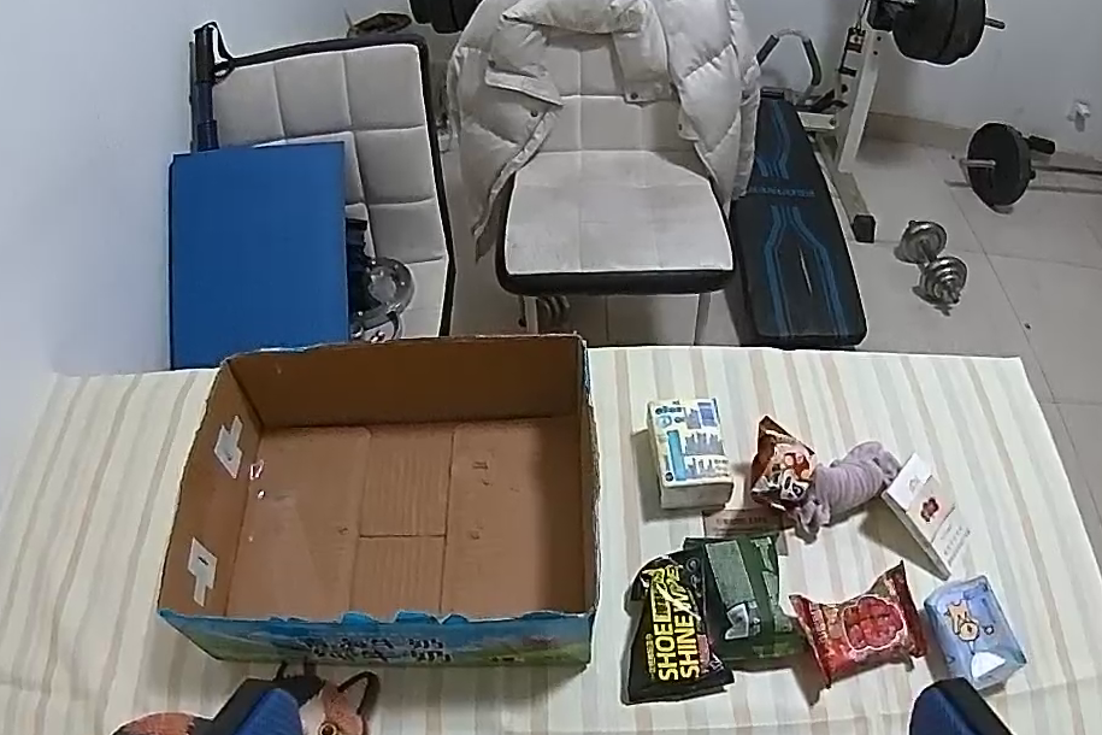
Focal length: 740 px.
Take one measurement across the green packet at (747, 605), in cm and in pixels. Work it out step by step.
True size ~ 10.6 cm
Endpoints: (729, 537), (763, 664)
Size in pixels = sqrt((763 - 729)**2 + (664 - 537)**2) = 131 px
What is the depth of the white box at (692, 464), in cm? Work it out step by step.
True size ~ 9.4 cm
Endpoints: (682, 399), (700, 508)
Size in pixels = sqrt((700 - 682)**2 + (508 - 399)**2) = 110 px
Depth = focal length * true size / size in pixels = 740 * 9.4 / 110 = 63.2 cm
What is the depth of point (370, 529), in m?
0.607
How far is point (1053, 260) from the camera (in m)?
1.930
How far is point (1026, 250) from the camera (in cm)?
194.7
